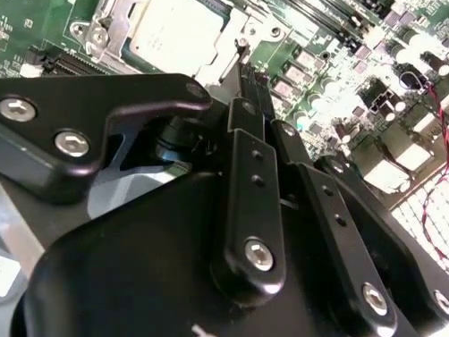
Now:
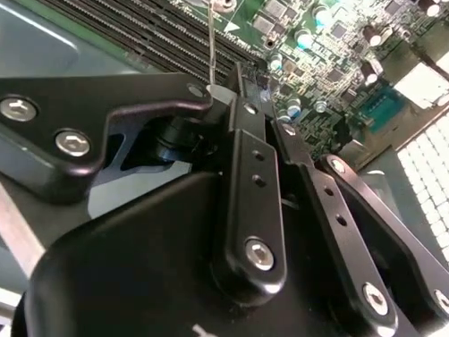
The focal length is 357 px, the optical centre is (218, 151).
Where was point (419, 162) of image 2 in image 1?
hidden
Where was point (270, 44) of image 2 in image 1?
hidden
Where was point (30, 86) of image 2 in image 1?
on the gripper
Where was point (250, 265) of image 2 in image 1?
on the gripper
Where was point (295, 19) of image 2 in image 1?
hidden
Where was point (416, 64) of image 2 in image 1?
[379, 160]
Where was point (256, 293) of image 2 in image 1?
on the gripper
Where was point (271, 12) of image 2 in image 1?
hidden
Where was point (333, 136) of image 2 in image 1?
hidden
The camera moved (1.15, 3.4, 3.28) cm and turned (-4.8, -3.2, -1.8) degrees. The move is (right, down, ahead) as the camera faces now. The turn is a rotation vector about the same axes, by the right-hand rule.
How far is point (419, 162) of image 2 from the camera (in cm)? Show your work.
In image 1: hidden, so can't triangulate
Estimated depth ≈ 17.8 cm
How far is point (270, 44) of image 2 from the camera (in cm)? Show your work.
In image 1: hidden, so can't triangulate
Estimated depth ≈ 20.1 cm
